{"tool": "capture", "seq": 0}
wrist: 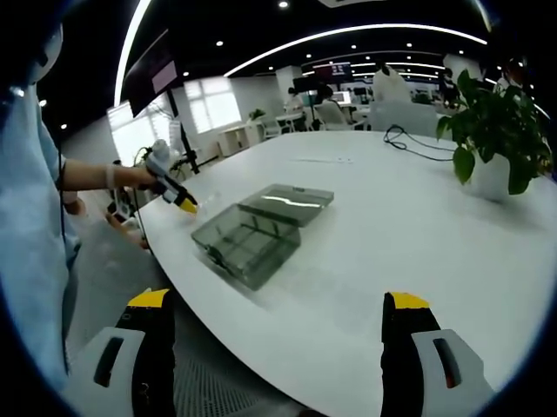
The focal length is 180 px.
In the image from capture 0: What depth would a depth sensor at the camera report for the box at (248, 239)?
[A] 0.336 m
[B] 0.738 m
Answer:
[A] 0.336 m
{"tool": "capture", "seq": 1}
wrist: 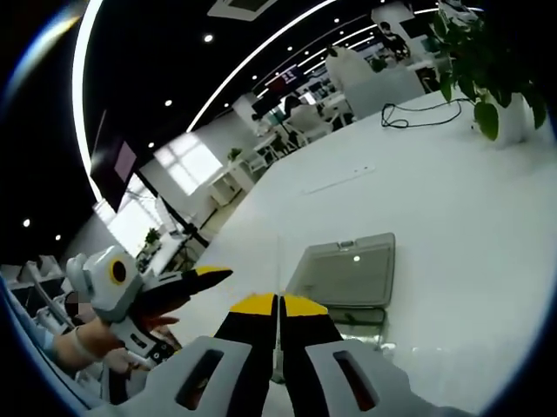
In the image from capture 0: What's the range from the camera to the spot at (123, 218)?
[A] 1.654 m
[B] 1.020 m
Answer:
[A] 1.654 m
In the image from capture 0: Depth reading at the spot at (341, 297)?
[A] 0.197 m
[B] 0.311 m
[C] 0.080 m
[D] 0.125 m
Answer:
[A] 0.197 m
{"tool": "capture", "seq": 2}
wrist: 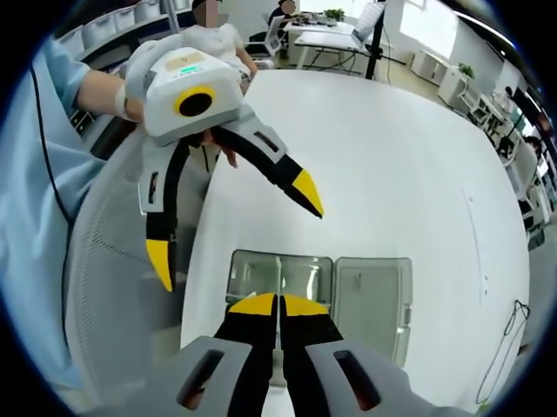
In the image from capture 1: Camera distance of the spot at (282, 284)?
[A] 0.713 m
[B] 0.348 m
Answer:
[B] 0.348 m
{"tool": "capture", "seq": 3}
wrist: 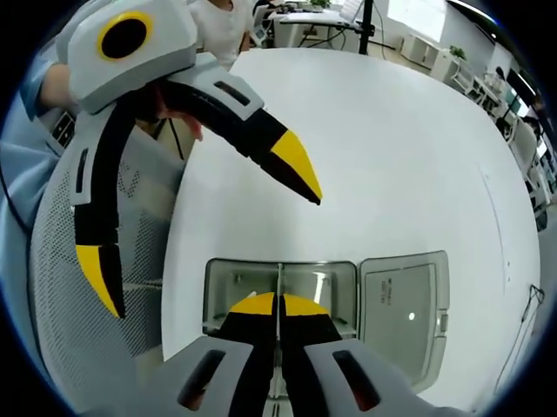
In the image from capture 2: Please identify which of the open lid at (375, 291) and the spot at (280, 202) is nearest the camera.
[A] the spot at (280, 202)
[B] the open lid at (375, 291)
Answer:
[B] the open lid at (375, 291)
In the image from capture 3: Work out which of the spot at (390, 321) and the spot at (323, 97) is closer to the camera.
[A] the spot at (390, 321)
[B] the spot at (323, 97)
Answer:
[A] the spot at (390, 321)
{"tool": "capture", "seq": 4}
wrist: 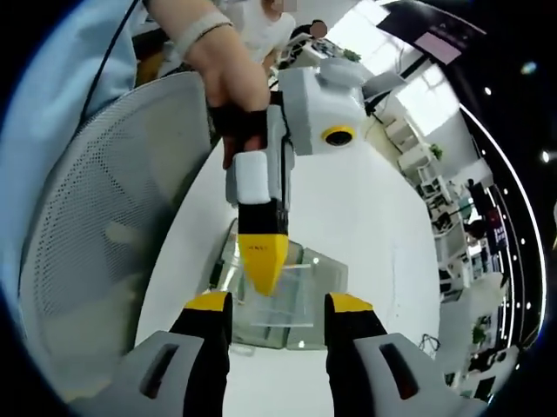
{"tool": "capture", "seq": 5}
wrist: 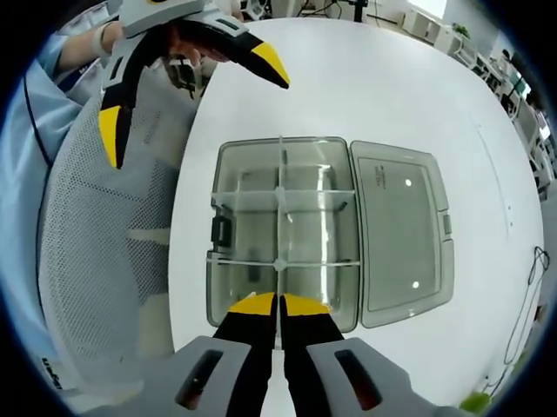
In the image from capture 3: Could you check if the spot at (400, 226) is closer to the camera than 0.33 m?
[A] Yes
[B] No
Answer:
[A] Yes
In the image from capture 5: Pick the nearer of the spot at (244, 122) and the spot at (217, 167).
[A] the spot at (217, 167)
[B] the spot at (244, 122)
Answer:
[A] the spot at (217, 167)
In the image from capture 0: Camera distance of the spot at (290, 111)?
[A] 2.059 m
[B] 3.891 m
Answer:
[B] 3.891 m
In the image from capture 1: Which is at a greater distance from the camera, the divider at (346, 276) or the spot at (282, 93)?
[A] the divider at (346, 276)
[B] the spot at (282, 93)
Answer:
[B] the spot at (282, 93)
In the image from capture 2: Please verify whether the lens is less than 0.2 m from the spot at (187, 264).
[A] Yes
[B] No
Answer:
[B] No
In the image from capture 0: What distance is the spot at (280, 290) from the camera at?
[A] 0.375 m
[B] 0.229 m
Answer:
[B] 0.229 m
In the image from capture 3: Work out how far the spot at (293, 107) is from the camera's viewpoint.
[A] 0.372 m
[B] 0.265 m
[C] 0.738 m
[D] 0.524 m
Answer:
[B] 0.265 m
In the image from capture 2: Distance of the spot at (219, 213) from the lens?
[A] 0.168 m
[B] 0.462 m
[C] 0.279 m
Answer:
[C] 0.279 m
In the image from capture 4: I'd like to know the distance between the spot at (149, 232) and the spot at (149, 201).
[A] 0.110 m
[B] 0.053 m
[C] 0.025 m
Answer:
[B] 0.053 m
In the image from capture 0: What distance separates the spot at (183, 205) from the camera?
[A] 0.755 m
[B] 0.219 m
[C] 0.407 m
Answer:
[C] 0.407 m
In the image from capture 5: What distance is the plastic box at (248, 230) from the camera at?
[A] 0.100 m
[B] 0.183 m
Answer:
[B] 0.183 m
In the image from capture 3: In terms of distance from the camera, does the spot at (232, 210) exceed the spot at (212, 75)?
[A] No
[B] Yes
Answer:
[B] Yes
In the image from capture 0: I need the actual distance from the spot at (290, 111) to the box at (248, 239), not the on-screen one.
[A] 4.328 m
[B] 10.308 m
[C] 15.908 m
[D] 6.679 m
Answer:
[A] 4.328 m
